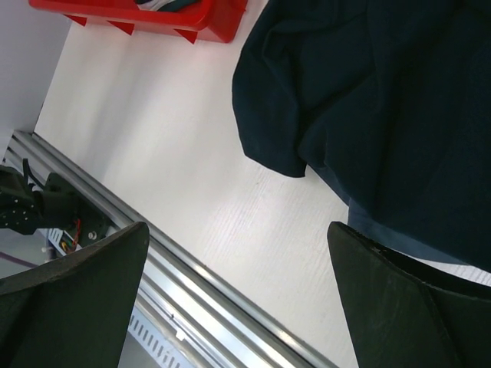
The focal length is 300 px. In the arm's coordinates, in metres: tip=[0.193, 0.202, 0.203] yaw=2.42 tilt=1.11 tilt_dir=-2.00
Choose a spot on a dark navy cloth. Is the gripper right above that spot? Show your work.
Dark navy cloth: at (365, 91)
Going straight down, the gripper lands at: (329, 231)
Error right in the picture ≈ 0.053 m
Error up in the picture ≈ 0.104 m
Picture right, in the arm's axes = (cos(yaw), sin(yaw)) = (cos(2.42), sin(2.42)) = (-0.751, 0.661)
Picture up, in the arm's axes = (-sin(yaw), cos(yaw)) = (-0.661, -0.751)
Move = error right × picture right + error up × picture up = 0.053 × (-0.751, 0.661) + 0.104 × (-0.661, -0.751) = (-0.109, -0.043) m
Target = tip + move = (0.193, 0.202) + (-0.109, -0.043) = (0.084, 0.159) m
Distance to move = √((-0.109)² + (-0.043)²) = 0.117 m
Lined up (within 0.02 m)? 0.117 ≥ 0.02, so no
